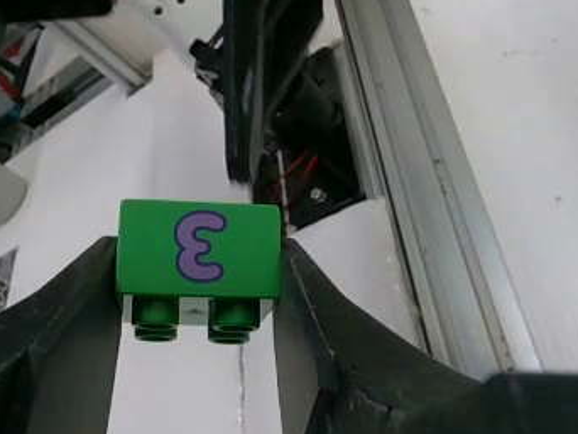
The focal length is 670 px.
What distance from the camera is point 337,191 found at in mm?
557

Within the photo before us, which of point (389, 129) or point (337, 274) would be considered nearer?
point (337, 274)

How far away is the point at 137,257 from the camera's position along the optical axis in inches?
4.88

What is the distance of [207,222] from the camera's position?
12.9 cm

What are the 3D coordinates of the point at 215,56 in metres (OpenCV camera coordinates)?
(-0.056, -0.121, 0.492)

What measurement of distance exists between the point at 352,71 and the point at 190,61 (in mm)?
184

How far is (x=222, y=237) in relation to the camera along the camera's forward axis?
5.04 inches

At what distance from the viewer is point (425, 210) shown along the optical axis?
1.674 ft

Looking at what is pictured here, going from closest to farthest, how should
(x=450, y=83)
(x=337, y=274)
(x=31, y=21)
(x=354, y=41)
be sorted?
(x=31, y=21) < (x=337, y=274) < (x=450, y=83) < (x=354, y=41)

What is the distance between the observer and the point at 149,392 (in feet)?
1.912

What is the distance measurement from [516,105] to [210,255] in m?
0.428

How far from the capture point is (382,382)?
73 mm

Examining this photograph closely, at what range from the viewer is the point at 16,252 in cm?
85.4

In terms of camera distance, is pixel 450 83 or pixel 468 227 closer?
pixel 468 227

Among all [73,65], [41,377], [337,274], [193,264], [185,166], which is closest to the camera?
[41,377]

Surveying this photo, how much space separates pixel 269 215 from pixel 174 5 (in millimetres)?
398

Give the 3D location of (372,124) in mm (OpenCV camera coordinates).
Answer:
(73, -82, 589)

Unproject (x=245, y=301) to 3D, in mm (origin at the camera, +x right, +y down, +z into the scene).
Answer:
(-9, 16, 130)

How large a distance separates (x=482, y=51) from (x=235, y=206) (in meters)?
0.470

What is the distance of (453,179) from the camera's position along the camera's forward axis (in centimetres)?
50.7

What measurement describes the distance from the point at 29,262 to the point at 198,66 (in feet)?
1.462

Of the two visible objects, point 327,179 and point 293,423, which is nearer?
point 293,423

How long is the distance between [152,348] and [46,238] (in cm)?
29.6
